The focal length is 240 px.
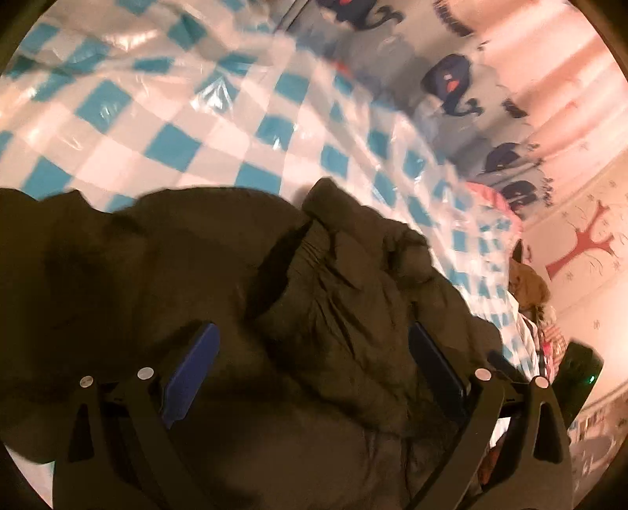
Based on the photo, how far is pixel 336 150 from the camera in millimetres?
383

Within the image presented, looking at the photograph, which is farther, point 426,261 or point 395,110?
point 395,110

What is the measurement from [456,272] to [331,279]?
40.4cm

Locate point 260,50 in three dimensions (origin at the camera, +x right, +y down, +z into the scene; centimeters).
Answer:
(-8.4, -33.5, 28.2)

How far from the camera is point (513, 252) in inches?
39.78

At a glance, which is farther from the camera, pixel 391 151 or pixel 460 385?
pixel 391 151

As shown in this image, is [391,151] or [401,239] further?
[391,151]

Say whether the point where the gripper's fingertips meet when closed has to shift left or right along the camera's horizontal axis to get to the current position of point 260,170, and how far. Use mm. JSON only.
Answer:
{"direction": "left", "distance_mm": 64}

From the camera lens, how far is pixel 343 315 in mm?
193

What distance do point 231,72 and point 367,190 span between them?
302 millimetres

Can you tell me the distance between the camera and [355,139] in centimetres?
39.6

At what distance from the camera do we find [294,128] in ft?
1.12

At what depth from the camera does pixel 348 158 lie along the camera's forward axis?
0.40m

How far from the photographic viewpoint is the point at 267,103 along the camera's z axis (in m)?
0.32

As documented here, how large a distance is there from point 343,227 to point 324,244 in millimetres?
47

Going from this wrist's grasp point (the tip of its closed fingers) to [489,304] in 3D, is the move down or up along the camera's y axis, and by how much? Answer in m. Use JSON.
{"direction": "down", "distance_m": 0.125}

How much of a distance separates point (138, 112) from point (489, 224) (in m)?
1.14

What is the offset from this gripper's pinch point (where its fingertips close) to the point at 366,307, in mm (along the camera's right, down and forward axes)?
(48, 11, 77)

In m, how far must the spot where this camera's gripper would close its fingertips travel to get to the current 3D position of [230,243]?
0.09

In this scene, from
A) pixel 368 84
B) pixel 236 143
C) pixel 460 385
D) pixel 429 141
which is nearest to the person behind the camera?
pixel 460 385

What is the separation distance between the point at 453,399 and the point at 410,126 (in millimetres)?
516

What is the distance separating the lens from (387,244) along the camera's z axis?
0.30 metres

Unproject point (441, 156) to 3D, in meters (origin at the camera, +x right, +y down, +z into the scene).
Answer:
(0.388, -0.298, 0.610)

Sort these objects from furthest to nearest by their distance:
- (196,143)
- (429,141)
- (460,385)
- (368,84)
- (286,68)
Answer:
(429,141) → (368,84) → (286,68) → (196,143) → (460,385)

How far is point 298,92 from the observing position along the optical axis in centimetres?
35.0

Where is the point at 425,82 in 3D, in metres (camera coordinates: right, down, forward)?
(0.346, -0.529, 0.536)

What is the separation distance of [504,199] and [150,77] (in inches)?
59.32
